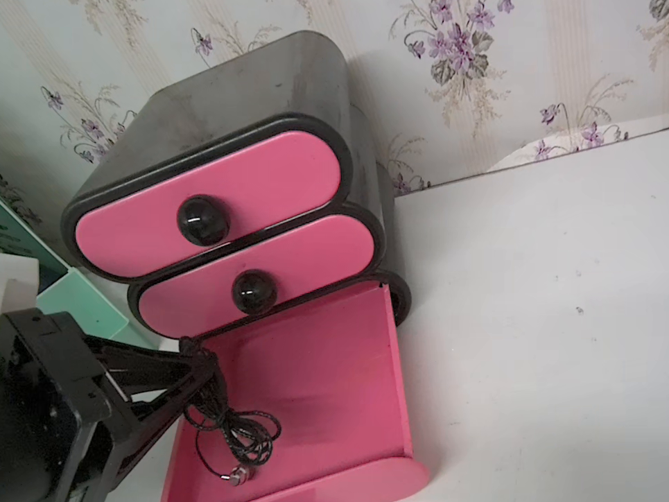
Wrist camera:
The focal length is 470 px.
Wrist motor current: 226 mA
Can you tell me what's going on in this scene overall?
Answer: A small black and pink drawer unit sits on a white surface against floral wallpaper, with its lowest drawer pulled open. A bundled dark cable lies in the open drawer, and a black gripper reaches in from the left.
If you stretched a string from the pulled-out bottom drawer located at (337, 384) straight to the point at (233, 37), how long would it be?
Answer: 37.1 centimetres
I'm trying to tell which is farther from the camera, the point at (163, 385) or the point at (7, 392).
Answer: The point at (163, 385)
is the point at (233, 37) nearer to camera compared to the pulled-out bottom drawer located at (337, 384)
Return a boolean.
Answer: False
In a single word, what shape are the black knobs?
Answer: Round
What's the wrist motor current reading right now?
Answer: 226 mA
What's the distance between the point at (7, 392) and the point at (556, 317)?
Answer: 33.1 centimetres
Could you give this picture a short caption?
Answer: Small drawer unit with a cable inside
